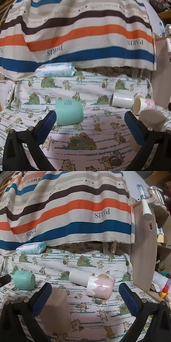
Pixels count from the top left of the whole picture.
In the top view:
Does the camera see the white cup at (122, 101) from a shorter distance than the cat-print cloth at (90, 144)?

no

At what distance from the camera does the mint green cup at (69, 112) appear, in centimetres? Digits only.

23.1

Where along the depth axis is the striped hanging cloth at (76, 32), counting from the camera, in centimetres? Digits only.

38.5

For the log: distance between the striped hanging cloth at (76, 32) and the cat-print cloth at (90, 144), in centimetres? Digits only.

50.4

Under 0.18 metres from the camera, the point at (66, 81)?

no

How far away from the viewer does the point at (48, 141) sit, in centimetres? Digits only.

16.8

